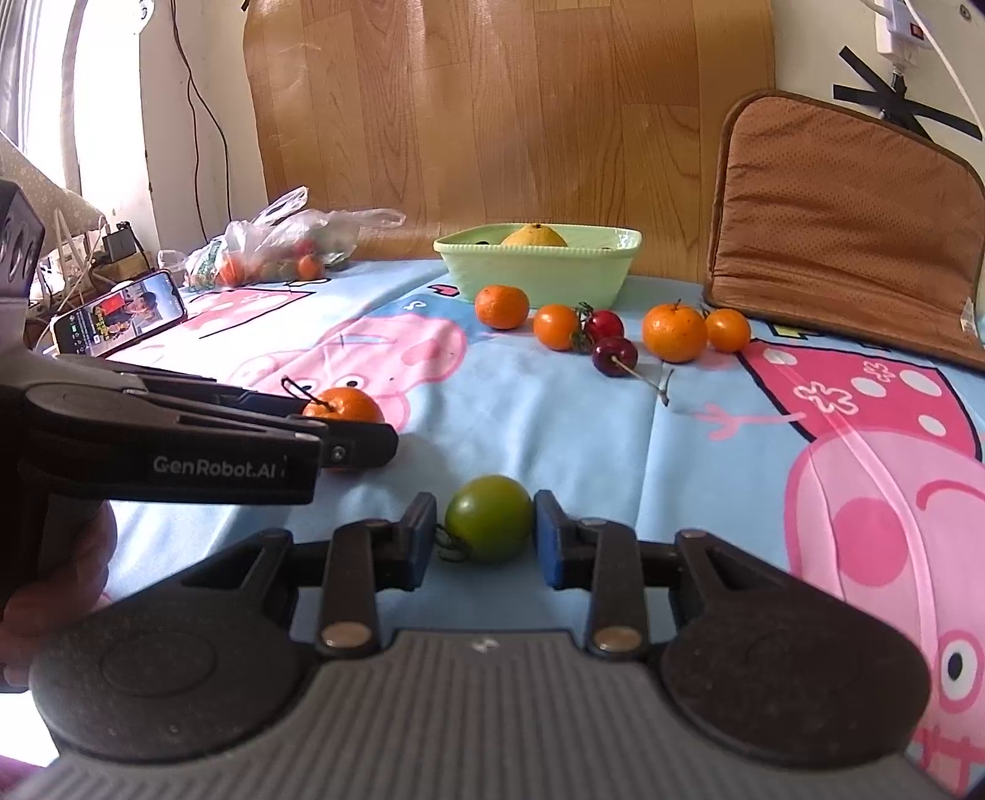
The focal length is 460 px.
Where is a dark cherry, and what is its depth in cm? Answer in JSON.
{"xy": [614, 348], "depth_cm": 24.4}
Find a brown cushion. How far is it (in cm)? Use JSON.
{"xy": [849, 226], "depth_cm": 34.4}
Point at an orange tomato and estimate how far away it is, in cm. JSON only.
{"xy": [675, 334], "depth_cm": 24.6}
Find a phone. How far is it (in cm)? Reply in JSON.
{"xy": [145, 306], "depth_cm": 37.2}
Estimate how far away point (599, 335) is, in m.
0.262
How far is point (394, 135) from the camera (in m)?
0.507
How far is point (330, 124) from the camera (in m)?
0.526
